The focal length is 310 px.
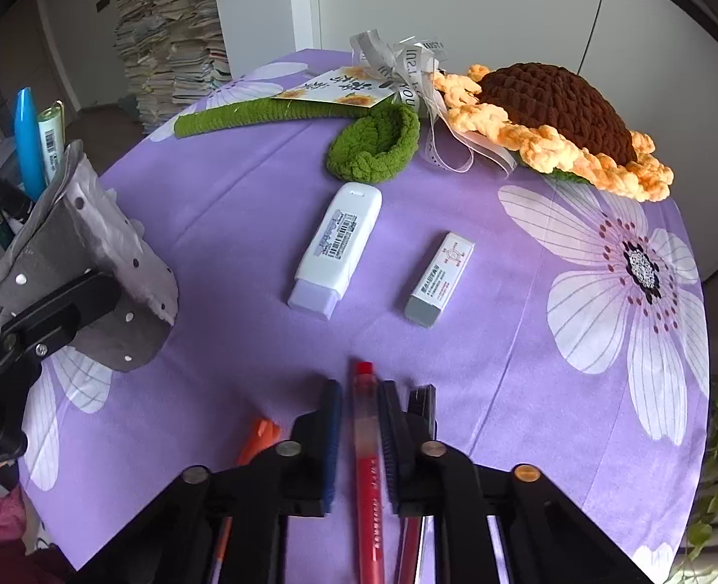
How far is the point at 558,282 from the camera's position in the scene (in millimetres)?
157

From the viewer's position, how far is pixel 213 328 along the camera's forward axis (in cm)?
14.0

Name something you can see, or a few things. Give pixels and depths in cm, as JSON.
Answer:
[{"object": "orange pen", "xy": [256, 439], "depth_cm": 11.0}, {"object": "red pen", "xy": [368, 469], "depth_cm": 10.4}]

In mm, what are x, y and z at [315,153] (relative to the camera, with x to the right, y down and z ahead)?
(-32, -102, 209)

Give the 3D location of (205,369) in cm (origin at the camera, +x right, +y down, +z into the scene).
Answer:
(-7.3, 3.6, 13.0)

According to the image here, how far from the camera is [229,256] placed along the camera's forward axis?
0.531 feet

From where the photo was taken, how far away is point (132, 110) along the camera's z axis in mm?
1249

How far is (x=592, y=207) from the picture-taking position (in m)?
0.190

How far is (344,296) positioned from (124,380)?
0.128 m

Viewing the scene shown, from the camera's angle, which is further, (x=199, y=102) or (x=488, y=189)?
(x=199, y=102)

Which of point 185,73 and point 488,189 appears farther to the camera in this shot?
point 185,73

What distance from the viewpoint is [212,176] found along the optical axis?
200mm

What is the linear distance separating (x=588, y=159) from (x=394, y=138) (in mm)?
120

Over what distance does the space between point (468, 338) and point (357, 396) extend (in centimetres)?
6.0

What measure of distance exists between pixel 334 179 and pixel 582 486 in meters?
0.230

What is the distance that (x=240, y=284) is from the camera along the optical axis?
15.3 centimetres

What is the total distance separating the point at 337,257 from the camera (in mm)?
143

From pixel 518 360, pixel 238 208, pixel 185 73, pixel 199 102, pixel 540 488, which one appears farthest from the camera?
pixel 185 73
